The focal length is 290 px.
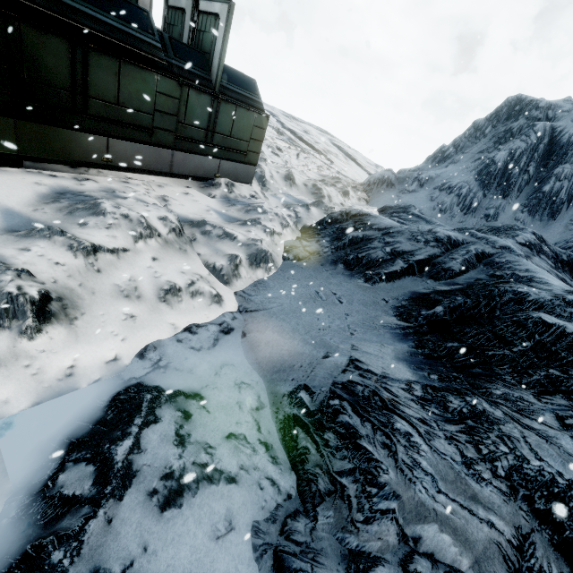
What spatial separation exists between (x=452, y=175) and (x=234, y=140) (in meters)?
18.4

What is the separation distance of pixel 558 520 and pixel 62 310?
248 inches

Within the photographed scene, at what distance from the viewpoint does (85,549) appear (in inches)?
92.7

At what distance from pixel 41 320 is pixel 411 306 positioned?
6912 millimetres

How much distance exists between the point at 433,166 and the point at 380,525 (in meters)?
27.7

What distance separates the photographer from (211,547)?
280 cm

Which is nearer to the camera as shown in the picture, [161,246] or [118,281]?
[118,281]

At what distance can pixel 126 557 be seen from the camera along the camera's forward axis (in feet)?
8.06

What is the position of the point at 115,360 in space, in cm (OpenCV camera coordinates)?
(-252, 109, 423)

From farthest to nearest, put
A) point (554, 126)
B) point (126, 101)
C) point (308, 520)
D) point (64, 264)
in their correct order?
1. point (554, 126)
2. point (126, 101)
3. point (64, 264)
4. point (308, 520)

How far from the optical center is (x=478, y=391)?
169 inches

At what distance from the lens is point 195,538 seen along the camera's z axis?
9.20 ft

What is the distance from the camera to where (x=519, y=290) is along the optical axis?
6.07m

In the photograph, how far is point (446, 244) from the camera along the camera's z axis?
30.4 feet

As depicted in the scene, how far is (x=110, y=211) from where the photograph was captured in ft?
18.1

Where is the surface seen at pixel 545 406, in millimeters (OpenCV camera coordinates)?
(3530, 1640, 3902)

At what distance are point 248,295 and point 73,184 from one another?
193 inches

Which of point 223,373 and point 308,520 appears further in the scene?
point 223,373

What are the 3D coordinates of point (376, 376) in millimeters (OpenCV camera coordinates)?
(1491, 1491, 4746)

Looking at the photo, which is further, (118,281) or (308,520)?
(118,281)

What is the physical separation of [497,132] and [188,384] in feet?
91.4

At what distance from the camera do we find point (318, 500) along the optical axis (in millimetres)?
3205

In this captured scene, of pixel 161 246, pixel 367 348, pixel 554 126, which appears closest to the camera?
pixel 367 348
